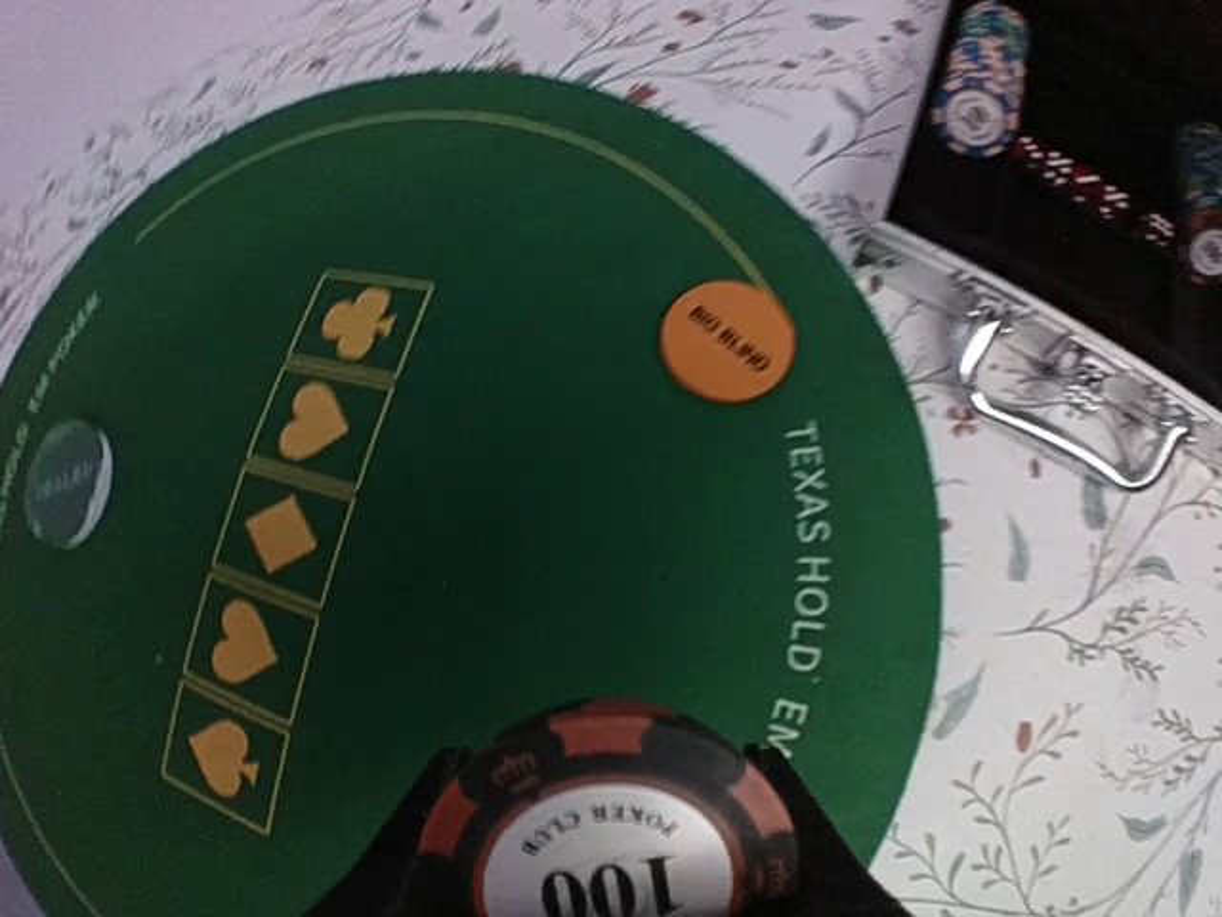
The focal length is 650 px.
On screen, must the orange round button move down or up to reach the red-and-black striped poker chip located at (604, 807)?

down

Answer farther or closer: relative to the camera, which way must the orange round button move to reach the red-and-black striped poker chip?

closer

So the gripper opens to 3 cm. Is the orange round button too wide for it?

yes

